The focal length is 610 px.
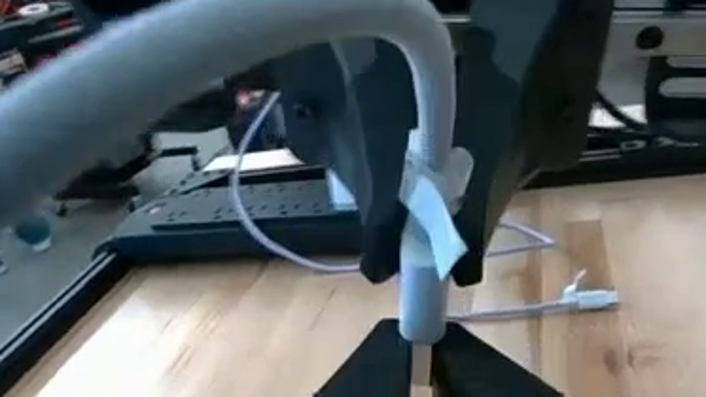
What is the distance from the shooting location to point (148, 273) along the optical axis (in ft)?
1.782

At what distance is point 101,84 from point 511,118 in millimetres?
79

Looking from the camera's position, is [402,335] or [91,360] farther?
[91,360]

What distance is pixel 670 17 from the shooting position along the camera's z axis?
0.470 feet

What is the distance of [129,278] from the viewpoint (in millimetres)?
540

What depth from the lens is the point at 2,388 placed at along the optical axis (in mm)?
419

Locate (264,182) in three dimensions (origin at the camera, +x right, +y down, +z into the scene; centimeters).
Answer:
(-8.7, -1.5, 60.9)

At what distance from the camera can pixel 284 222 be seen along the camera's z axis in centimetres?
49.2

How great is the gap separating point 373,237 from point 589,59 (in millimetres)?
69

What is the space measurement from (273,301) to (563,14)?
1.194 feet

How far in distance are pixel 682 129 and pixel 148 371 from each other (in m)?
0.361

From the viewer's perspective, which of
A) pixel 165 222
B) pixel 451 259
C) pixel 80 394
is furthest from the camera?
pixel 165 222

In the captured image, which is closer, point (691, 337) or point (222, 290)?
point (691, 337)

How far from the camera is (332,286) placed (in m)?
0.454

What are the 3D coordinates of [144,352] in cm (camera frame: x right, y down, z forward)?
(-14.8, 11.0, 43.1)

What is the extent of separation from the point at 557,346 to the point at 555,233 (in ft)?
0.427

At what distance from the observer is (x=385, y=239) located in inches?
3.71

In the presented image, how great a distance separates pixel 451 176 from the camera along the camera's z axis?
8.9 cm

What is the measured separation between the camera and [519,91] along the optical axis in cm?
10.6

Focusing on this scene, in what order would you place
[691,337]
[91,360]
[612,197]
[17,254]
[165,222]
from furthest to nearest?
[17,254] > [165,222] > [612,197] > [91,360] > [691,337]

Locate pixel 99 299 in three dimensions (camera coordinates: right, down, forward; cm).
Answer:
(-21.4, 8.6, 51.7)

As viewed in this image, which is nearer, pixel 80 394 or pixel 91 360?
pixel 80 394

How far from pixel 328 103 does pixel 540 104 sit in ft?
0.153
